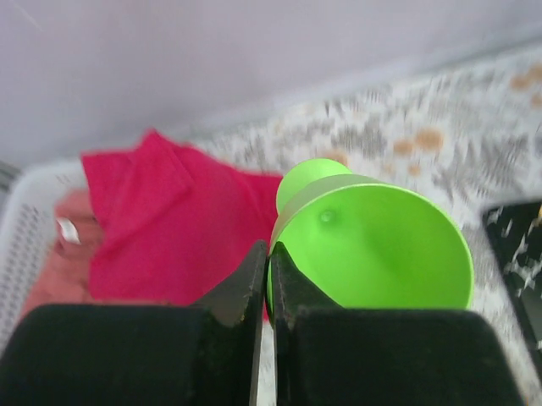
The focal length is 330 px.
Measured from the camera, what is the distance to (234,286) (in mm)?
92

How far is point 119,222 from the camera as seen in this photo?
1.300 feet

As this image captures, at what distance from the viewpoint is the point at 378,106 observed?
0.527m

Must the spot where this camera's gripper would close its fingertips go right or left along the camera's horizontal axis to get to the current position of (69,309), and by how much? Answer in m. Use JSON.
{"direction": "left", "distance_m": 0.018}

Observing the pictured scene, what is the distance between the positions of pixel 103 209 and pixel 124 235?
1.98 inches

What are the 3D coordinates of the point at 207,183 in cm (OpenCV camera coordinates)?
(-7.8, -2.9, 39.0)

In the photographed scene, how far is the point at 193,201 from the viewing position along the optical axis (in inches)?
14.83

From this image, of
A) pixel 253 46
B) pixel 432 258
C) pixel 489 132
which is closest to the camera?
pixel 432 258

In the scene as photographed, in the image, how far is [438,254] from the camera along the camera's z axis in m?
0.140

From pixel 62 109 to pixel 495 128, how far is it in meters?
0.630

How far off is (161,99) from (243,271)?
1.476 feet

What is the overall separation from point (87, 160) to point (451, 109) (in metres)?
0.531

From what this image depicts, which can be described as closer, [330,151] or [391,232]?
[391,232]

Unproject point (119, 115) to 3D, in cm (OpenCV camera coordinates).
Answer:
(-23.3, -14.0, 49.7)

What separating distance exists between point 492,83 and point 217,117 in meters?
0.445

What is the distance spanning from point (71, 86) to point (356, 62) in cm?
41.3

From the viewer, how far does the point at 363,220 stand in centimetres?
17.7

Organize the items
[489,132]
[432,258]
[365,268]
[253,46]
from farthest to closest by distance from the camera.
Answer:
[489,132] > [253,46] > [365,268] > [432,258]

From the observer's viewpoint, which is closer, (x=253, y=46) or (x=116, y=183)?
(x=116, y=183)

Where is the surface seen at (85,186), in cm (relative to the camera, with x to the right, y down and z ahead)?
(-25.9, -2.9, 45.1)

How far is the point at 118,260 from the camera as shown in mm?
397

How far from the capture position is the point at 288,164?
1.679 ft

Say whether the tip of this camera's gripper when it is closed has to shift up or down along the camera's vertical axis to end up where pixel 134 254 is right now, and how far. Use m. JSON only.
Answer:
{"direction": "down", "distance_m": 0.037}

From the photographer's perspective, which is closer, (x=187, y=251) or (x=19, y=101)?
(x=187, y=251)

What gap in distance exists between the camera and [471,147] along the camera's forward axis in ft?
1.579

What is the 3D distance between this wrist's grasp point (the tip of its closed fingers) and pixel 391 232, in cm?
6.5

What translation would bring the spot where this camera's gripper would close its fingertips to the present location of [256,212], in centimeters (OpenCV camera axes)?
(-1.9, -1.2, 30.7)
